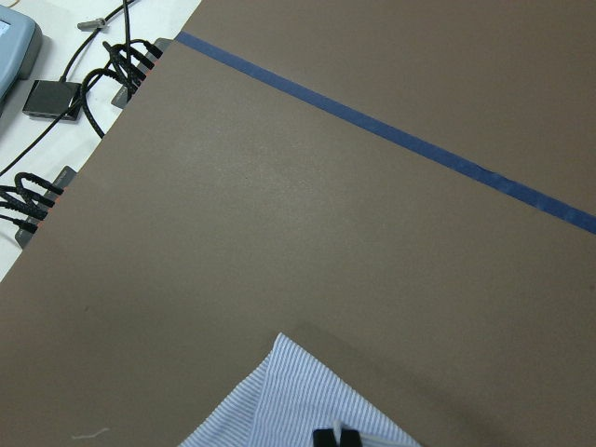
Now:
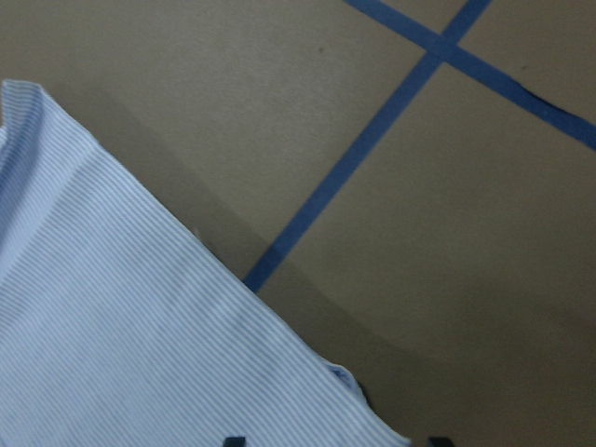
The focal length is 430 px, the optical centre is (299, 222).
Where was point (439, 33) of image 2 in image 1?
out of view
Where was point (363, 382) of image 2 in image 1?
out of view
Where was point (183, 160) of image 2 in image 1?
[471, 409]
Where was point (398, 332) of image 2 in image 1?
out of view
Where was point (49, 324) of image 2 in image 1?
out of view
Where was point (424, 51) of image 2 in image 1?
out of view
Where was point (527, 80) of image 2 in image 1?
out of view
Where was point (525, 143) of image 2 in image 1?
out of view
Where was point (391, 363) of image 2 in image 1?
out of view
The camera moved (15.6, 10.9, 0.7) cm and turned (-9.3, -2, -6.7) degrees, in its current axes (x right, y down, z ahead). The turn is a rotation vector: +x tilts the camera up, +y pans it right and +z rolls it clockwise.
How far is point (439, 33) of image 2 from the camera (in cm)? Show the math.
Same point in image 1: out of view, so can't triangulate
Depth by eye ~ 21.7 cm
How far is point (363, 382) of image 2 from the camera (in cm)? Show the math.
Same point in image 1: out of view, so can't triangulate
Depth by eye ~ 19.8 cm
